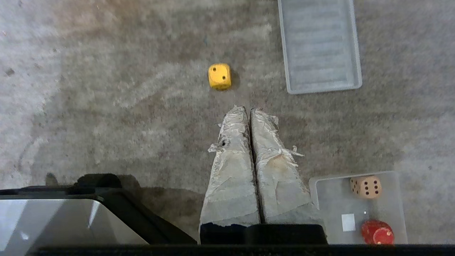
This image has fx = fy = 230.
**If you convert top-origin pixel y to y-up coordinates using y' = height - y, which has the smaller y', the yellow die located at x=218, y=69 or the dice located at x=365, y=185? Format: JSON**
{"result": "the dice"}

**If the dice located at x=365, y=185 is towed to the left on screen, is it being pulled toward the yellow die located at x=218, y=69? Format: JSON**
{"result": "yes"}

**Which side of the yellow die located at x=218, y=69, left or right from the camera's view, can a gripper come in from sideways with no risk of bumping the dice located at x=365, y=185? Format: JSON**
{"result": "left"}

**In a Cartesian frame with y pointing up over the image, would subtracting the y of the dice located at x=365, y=185 from the y of the yellow die located at x=218, y=69 give a positive or negative number? Format: JSON**
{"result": "positive"}

